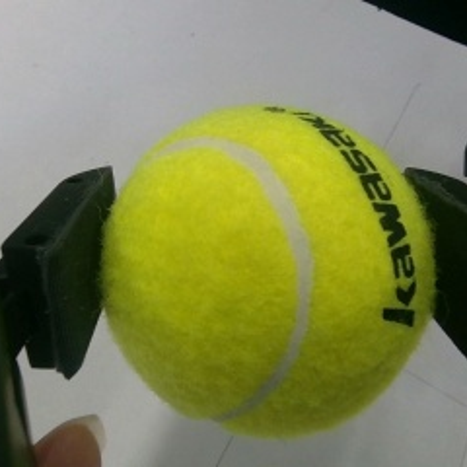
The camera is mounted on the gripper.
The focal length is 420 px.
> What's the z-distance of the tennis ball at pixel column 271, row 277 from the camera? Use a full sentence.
The tennis ball at pixel column 271, row 277 has a depth from the camera of 7.3 cm.
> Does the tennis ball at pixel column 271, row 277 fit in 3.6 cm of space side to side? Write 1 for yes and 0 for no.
0
